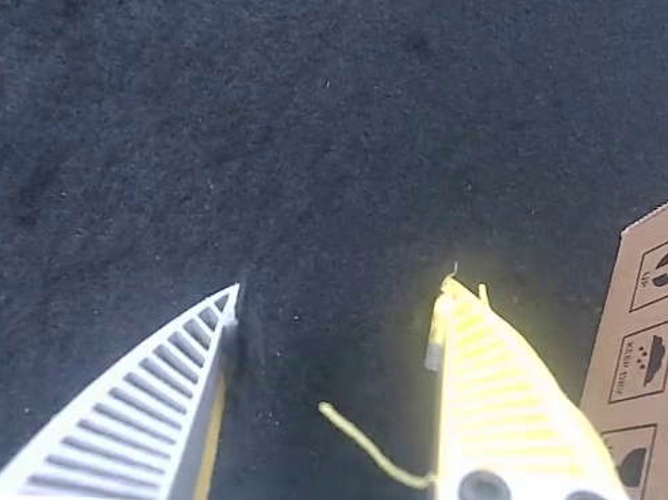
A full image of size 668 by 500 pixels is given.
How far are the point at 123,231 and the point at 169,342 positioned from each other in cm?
8.9

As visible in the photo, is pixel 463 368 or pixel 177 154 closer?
pixel 463 368

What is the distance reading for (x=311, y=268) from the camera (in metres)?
0.20

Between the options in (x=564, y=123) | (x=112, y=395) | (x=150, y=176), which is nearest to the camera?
(x=112, y=395)

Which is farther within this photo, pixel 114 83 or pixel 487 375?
pixel 114 83

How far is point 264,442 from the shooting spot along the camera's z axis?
17.6 cm

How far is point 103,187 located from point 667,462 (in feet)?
0.57

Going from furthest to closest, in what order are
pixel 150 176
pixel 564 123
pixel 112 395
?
pixel 564 123 → pixel 150 176 → pixel 112 395

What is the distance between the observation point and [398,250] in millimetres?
208

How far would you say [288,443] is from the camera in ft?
0.58

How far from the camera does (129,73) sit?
8.15 inches

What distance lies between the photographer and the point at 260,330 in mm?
187

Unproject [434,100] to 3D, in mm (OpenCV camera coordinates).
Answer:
(39, -57, 235)

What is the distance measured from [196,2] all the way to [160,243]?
98 mm

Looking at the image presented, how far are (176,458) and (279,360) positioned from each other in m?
0.10

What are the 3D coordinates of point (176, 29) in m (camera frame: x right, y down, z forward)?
(-0.057, -0.080, 0.218)

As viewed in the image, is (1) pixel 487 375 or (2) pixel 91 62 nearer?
(1) pixel 487 375

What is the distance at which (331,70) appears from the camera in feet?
0.75

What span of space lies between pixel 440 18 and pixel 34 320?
190mm

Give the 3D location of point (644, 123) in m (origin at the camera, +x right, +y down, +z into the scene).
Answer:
(0.129, -0.053, 0.259)

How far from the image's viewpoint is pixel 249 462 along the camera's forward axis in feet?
0.57

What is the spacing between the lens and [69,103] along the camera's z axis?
7.78 inches

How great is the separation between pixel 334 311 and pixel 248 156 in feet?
0.20
